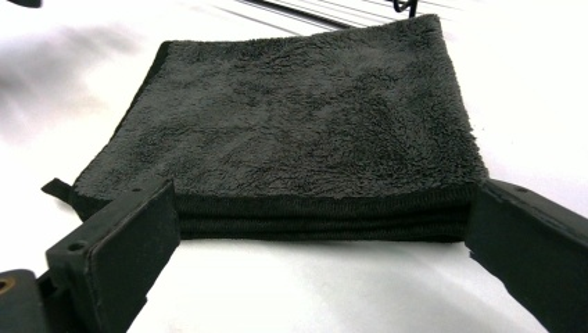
- camera-to-spot at column 319, row 283 distance: 12.8cm.
- camera-to-spot at column 253, row 265 distance: 13.7cm.
- camera-to-spot at column 236, row 14 distance: 29.4cm.
- camera-to-spot at column 147, row 42 distance: 28.6cm.
- camera-to-spot at column 509, row 226 distance: 7.4cm.
- camera-to-spot at column 266, row 85 distance: 18.6cm.
- the spot at column 114, row 103 camera range: 23.2cm.
